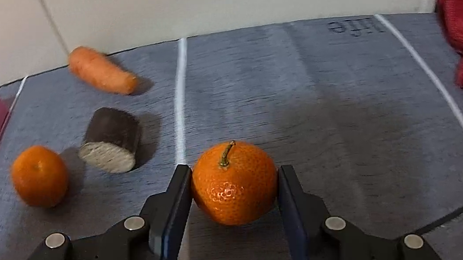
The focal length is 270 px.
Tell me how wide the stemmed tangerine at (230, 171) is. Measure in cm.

3.6

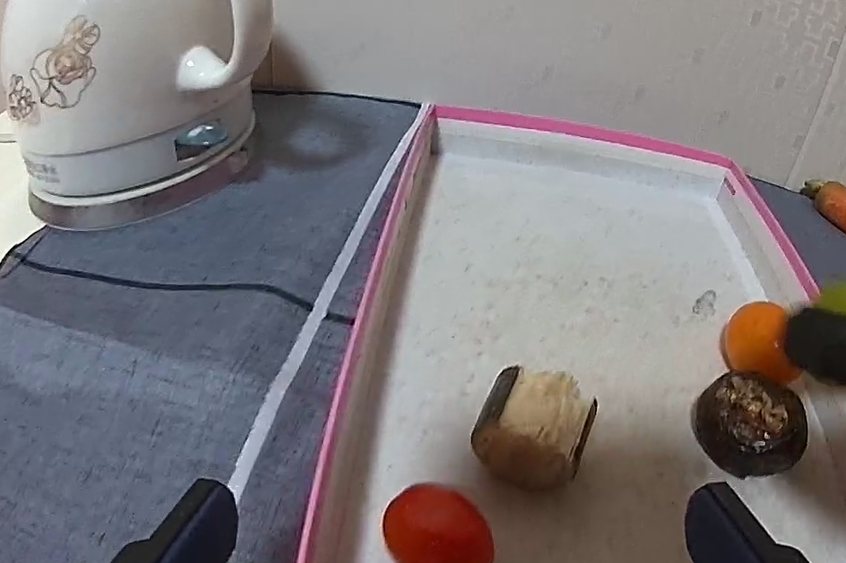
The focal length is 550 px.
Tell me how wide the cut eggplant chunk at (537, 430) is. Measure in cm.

3.1

